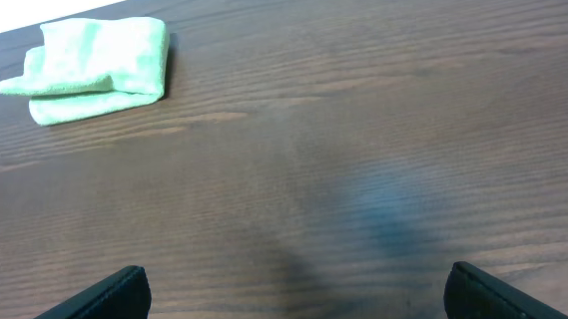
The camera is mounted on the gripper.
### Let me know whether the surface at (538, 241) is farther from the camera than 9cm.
yes

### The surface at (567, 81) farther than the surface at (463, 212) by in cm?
4.7cm

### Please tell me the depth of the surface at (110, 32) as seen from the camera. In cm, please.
38.0cm

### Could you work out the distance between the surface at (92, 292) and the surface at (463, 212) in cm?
21.3cm

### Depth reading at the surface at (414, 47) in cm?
32.4cm

